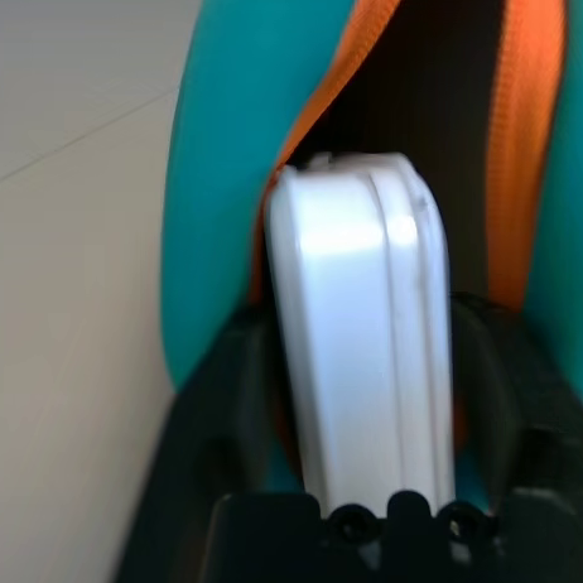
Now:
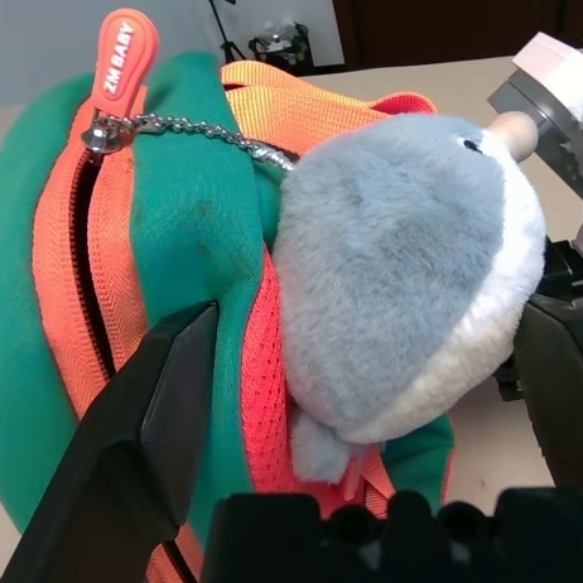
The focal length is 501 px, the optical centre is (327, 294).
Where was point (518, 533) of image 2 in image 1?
on the gripper
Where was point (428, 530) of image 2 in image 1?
on the gripper
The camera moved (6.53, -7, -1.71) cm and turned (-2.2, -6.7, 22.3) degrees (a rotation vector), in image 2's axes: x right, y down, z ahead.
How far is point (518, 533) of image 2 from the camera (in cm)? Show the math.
Same point in image 1: it moves with the camera, so can't triangulate
Depth by eye ≈ 6.0 cm
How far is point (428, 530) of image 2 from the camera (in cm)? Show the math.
Same point in image 1: it moves with the camera, so can't triangulate
Depth by eye ≈ 6.1 cm
